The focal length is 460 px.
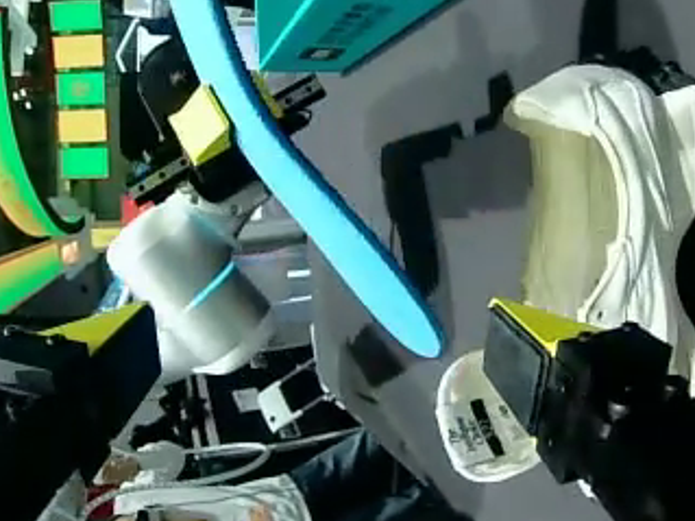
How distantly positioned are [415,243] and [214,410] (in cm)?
207.7

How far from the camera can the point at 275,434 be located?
6.993ft

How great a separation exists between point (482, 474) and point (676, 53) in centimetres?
26.0

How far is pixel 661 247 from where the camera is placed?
198mm

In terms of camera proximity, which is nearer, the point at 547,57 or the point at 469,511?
the point at 547,57

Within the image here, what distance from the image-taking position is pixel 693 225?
230mm

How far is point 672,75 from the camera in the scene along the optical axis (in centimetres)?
21.5

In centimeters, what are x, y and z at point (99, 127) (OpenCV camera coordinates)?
(-394.1, -193.1, 633.3)

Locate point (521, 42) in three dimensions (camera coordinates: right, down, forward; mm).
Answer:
(152, -176, 339)

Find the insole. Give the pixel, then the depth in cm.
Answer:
[271,142], 16.0 cm

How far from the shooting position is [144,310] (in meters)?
0.108

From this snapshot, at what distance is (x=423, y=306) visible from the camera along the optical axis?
179mm

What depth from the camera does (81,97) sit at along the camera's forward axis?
6149mm

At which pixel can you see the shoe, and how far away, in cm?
(608, 210), 26.2 cm

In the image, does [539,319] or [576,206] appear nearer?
[539,319]

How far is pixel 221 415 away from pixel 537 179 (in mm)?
2334

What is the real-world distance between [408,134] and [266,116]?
420 millimetres

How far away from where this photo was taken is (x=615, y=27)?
0.249 meters

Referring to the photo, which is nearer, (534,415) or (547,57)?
(534,415)
